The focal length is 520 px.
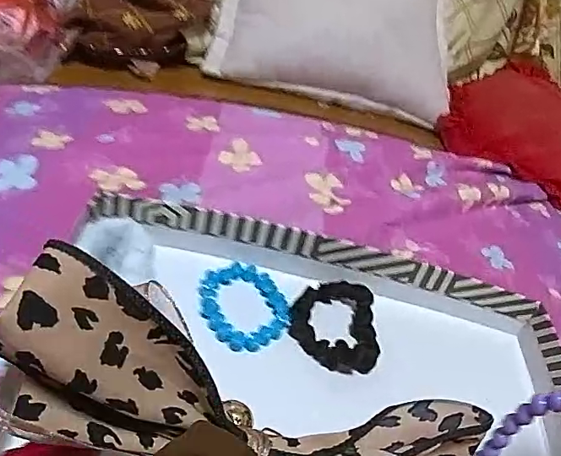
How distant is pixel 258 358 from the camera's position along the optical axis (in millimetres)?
289

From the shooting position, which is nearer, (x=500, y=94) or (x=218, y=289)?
(x=218, y=289)

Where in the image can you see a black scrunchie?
(335, 330)

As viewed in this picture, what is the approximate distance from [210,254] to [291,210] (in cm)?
10.1

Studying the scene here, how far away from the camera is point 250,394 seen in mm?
267

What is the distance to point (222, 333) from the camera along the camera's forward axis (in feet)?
0.957

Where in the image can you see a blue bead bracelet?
(242, 309)

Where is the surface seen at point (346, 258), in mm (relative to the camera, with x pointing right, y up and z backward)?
(44, -20, -347)

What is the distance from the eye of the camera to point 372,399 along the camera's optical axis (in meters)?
0.286

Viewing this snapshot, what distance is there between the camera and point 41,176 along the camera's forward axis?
399 millimetres

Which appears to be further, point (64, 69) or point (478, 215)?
point (64, 69)

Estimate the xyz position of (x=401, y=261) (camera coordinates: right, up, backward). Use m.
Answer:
(0.082, -0.020, -0.347)

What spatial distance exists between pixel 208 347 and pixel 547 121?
69.7 centimetres

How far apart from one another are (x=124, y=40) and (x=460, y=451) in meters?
0.718

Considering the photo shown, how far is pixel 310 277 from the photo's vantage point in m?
0.354

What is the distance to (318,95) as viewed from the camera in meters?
0.797

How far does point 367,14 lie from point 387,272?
61.7 cm

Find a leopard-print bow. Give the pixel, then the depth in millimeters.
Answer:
(127,372), 121 millimeters

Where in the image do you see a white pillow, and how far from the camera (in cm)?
[329,13], 80.2 cm

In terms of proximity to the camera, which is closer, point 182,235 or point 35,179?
point 182,235

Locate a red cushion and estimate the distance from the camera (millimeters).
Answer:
(558, 161), 687 millimeters

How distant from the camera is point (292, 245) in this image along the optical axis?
344mm
